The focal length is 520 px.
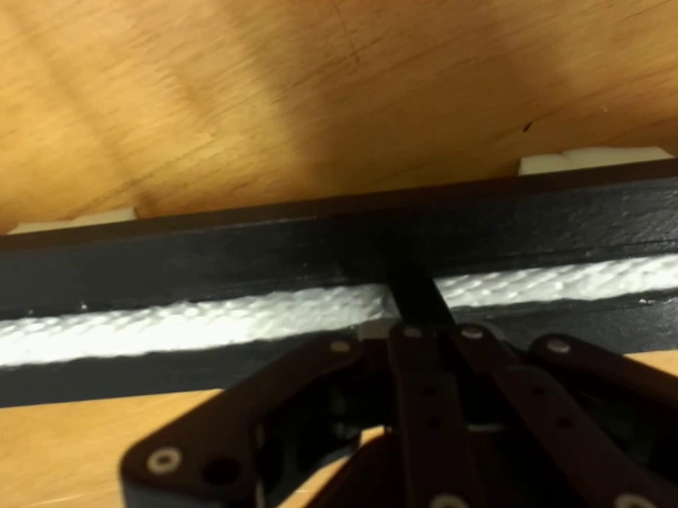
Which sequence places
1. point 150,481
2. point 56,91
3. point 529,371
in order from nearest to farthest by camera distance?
point 150,481, point 529,371, point 56,91

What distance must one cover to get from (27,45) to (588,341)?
22.6 centimetres

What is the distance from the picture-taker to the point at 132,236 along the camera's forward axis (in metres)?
0.161

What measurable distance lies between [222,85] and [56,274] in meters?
0.089

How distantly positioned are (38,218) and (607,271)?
0.730ft

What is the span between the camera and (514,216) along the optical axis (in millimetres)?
160

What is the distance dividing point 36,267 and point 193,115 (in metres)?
0.079

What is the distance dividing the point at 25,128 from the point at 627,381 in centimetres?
21.7

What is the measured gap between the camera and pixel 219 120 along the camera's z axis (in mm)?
199

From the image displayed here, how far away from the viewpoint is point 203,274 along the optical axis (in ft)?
0.548

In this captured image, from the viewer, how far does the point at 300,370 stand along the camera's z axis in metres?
0.110

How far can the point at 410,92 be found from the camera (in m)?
0.194

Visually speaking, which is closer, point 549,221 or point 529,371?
point 529,371

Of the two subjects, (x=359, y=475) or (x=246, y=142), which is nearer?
(x=359, y=475)

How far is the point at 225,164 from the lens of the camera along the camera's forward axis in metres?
0.207

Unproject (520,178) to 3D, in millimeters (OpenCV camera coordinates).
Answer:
(57, -24, 164)

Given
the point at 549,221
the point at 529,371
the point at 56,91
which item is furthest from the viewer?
the point at 56,91

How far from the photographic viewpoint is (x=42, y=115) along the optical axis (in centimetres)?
19.7

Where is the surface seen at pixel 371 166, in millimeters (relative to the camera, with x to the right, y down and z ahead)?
(13, -35, 208)

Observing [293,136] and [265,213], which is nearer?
[265,213]

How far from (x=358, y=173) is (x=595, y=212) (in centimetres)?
8.8

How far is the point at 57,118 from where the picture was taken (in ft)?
0.648

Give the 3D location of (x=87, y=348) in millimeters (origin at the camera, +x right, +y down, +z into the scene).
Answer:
(-89, 34, 180)
